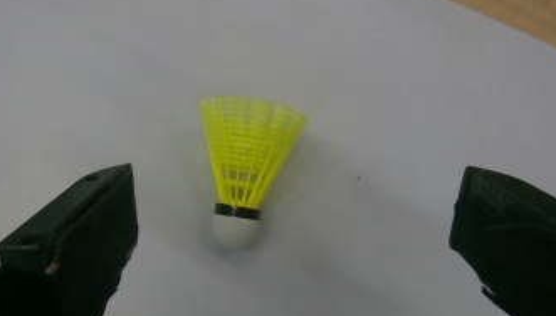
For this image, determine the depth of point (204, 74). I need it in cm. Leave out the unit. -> 26.0
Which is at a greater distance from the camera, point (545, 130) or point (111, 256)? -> point (545, 130)
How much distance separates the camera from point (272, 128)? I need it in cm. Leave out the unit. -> 19.5
